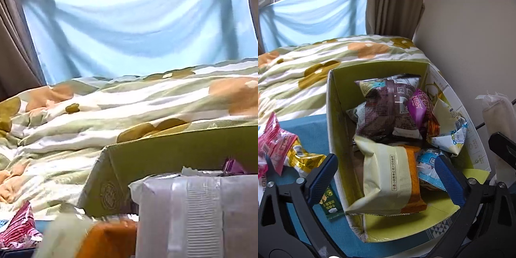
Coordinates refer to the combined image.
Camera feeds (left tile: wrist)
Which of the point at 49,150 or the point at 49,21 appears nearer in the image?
the point at 49,150

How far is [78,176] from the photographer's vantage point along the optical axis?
0.889 meters

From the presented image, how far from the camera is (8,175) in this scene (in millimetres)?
1099

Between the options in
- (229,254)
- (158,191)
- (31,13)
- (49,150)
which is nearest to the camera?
(229,254)

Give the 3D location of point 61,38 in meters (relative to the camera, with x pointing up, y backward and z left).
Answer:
(0.503, -1.570, 0.396)

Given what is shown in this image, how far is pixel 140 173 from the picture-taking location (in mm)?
379

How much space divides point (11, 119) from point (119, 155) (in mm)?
1055

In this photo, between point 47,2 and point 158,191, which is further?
point 47,2

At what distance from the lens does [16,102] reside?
134.8cm

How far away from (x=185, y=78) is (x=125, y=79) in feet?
1.181

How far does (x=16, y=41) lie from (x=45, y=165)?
0.792 meters

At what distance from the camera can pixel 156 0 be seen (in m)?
1.353

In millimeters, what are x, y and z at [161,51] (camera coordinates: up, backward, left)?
(401, -1482, -146)

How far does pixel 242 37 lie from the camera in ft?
4.401

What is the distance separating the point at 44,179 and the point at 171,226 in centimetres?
91.5

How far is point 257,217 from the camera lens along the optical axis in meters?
0.095

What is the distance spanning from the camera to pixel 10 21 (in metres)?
1.397
